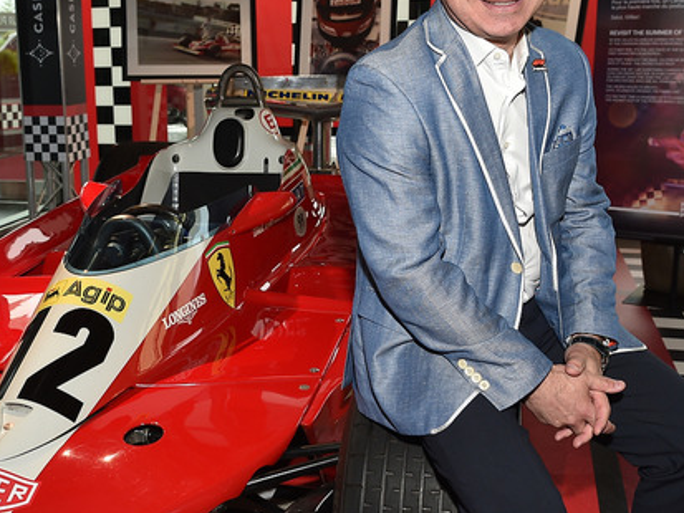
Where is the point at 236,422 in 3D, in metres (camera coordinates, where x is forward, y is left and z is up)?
(1.97, 0.23, -0.37)

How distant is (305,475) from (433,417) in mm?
581

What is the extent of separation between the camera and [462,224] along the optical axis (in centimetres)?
162

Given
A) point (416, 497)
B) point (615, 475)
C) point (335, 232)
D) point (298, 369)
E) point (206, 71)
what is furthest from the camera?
point (206, 71)

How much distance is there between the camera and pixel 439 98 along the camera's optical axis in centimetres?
157

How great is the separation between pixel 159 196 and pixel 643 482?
6.50 feet

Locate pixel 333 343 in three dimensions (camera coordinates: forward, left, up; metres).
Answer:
(2.47, 0.03, -0.24)

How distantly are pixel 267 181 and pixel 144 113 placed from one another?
384 cm

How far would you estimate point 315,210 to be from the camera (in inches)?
129

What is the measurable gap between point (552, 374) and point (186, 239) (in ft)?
3.49

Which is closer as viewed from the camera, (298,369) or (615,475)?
(298,369)

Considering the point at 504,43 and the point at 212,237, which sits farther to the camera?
the point at 212,237

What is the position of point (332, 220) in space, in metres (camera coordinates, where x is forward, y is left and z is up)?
(3.41, 0.04, 0.13)

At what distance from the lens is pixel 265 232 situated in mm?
2691

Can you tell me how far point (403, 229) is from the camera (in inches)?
60.6

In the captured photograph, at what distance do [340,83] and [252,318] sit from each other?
78.5 inches

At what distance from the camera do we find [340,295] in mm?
2926

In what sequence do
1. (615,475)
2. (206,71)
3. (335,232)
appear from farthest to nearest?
(206,71)
(335,232)
(615,475)

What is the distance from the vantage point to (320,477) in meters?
2.16

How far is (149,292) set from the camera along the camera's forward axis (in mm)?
2141

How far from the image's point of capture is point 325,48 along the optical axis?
5.67 meters

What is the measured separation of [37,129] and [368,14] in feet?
7.58

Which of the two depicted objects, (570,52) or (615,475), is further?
(615,475)
